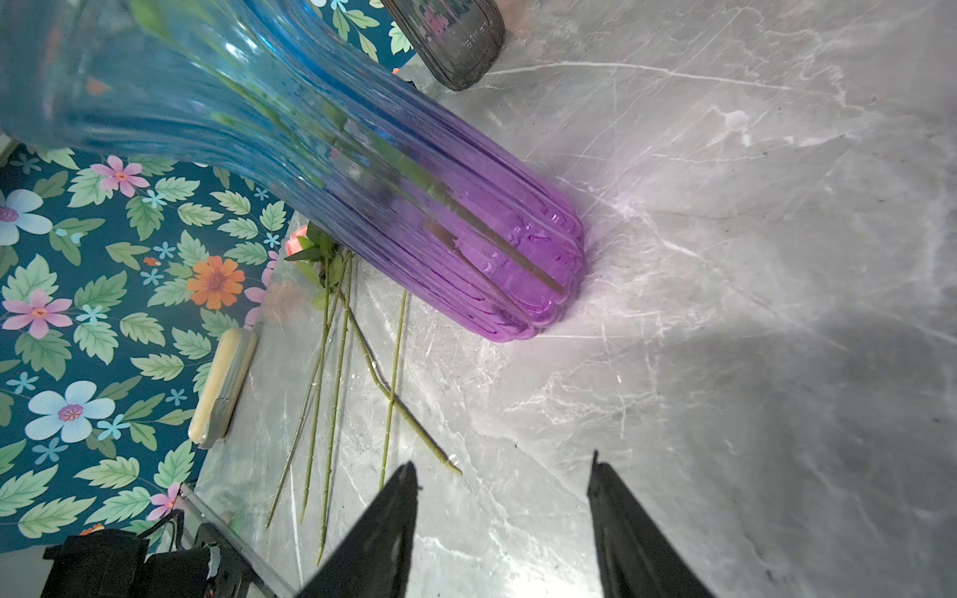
- What depth would a depth sensor at the camera report for the blue-and-purple vase seen at [467, 232]? Give it in metres. Tell me briefly.
- Estimated at 0.161m.
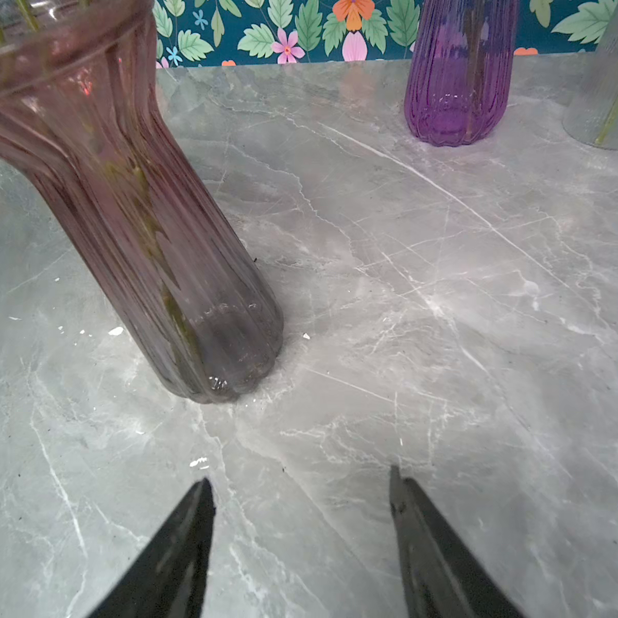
- What depth would a depth sensor at the camera report for the purple vase seen at [458, 80]? Give it in metres. Tell me briefly.
- Estimated at 0.349m.
